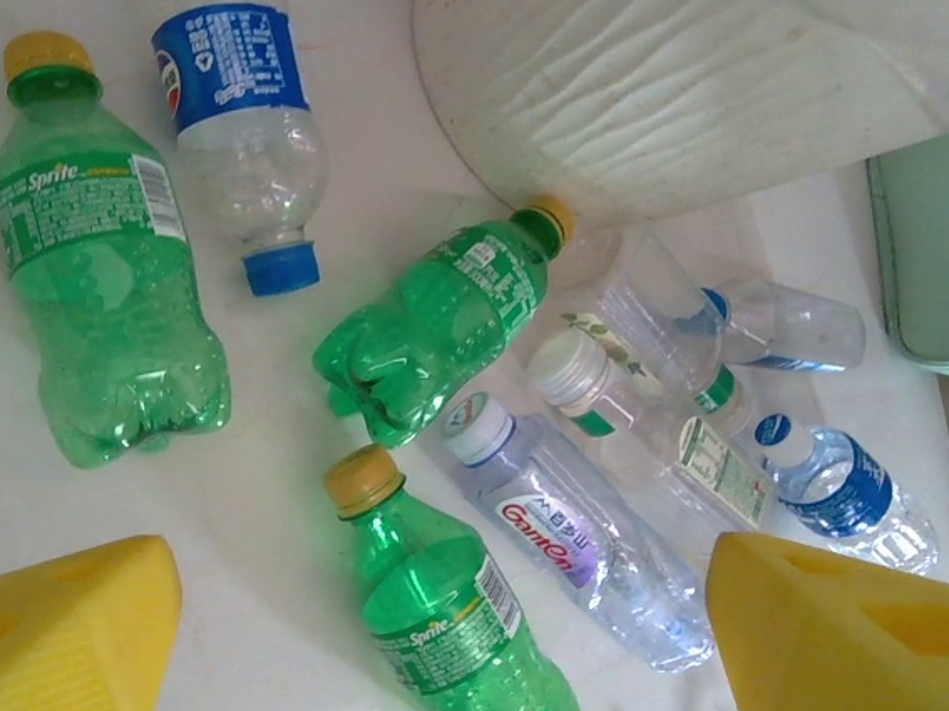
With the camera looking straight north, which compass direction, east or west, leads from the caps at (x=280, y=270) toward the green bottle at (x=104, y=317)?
west

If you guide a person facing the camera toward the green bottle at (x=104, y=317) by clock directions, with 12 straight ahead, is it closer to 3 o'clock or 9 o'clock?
3 o'clock

